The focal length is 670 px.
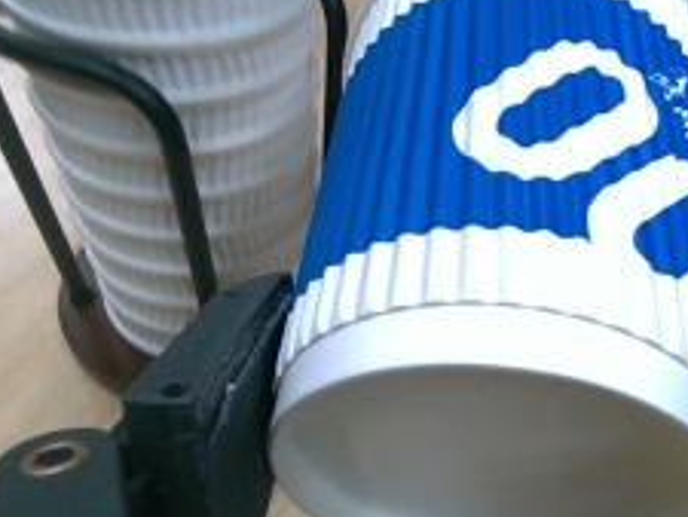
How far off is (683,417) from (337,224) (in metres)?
0.045

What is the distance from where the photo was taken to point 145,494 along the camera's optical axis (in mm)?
71

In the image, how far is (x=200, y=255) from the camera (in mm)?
191

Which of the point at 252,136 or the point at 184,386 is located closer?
the point at 184,386

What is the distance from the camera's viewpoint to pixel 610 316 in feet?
0.209

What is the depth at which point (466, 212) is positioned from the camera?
0.072 m

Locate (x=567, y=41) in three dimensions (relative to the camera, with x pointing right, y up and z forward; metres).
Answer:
(0.029, 0.029, 0.085)

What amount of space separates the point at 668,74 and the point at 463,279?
0.152 feet

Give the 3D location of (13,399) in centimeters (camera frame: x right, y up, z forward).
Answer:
(-11.2, -4.9, 24.3)

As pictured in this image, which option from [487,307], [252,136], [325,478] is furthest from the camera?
[252,136]

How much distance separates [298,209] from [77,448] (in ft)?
0.495

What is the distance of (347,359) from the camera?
69mm

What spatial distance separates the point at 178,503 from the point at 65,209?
0.264 metres

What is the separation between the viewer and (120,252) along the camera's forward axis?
209 mm

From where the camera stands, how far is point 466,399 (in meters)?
0.067

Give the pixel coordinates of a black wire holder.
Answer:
(181, 172)

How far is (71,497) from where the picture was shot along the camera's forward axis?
2.48 inches

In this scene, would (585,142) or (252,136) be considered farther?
(252,136)
